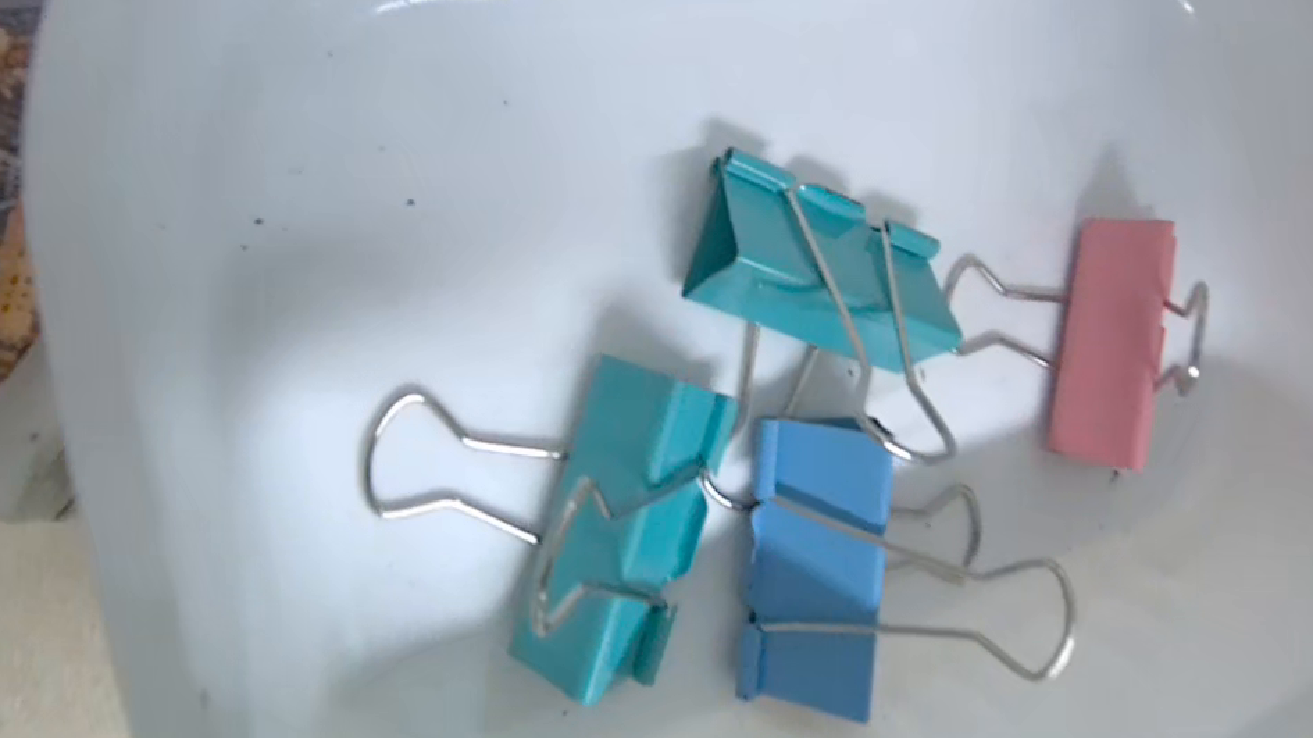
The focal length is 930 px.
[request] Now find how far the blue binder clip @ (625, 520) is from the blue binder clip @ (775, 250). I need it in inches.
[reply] 2 inches
